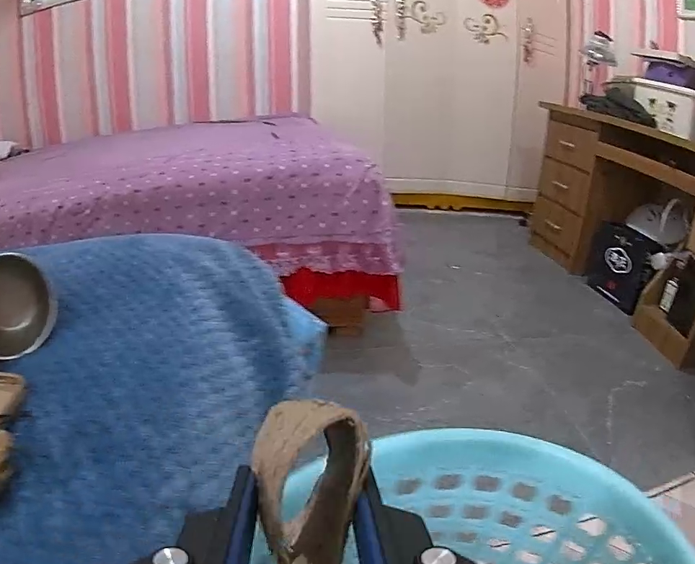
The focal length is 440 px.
distance camera to the turquoise basket at (625, 536): 173 millimeters
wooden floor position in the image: Not found
point (632, 439) range from camera: 899 millimeters
farther one between point (656, 390) and point (445, 231): Point (445, 231)
